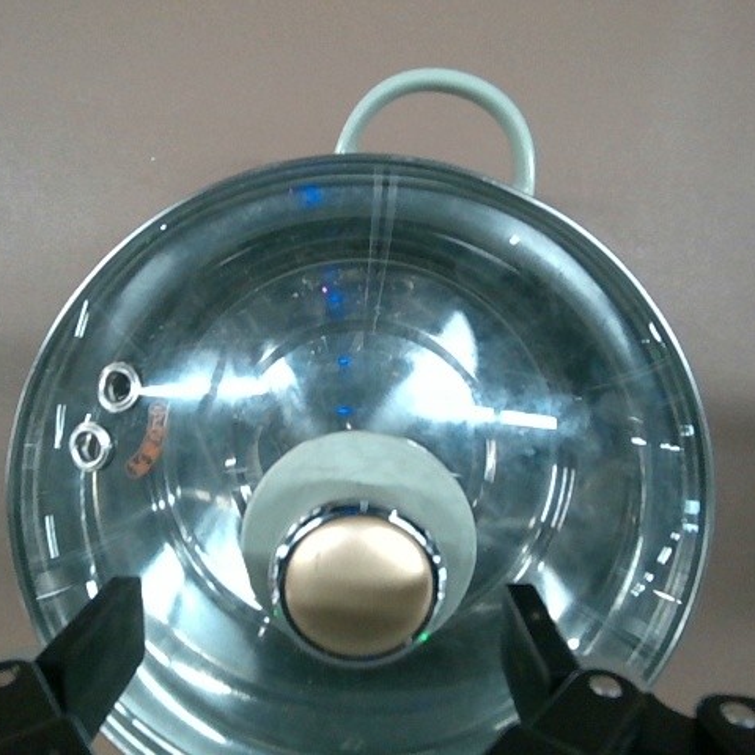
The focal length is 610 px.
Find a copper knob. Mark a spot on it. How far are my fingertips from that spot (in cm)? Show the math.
Where the fingertips would meet: at (323, 614), depth: about 16.4 cm
Copper knob: at (360, 579), depth: about 14.8 cm
Ahead = object depth - fingertip depth = 14.8 - 16.4 = -1.6 cm
Right of the fingertips: about 1.0 cm
Down from the fingertips: about -1.5 cm
Total distance = sqrt(ahead^2 + right^2 + down^2) = sqrt((-1.6)^2 + 1.0^2 + (-1.5)^2) = 2.4 cm
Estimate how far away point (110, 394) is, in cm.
19.7
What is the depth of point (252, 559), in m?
0.16
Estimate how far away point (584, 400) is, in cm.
22.9
